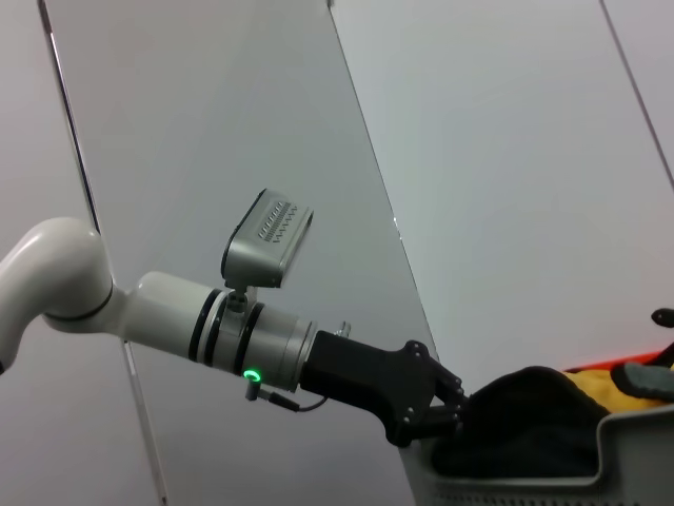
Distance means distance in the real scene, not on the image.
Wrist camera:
[INFO] Euclidean distance the spot at pixel (72, 190) to the spot at pixel (296, 303): 0.31 metres.
[INFO] lens-to-spot at pixel (593, 429) distance: 0.39 metres.
[INFO] nearest pick (the spot at pixel (365, 169), the spot at pixel (72, 190)): The spot at pixel (72, 190).
[INFO] distance from camera to the spot at pixel (96, 450): 0.70 metres.
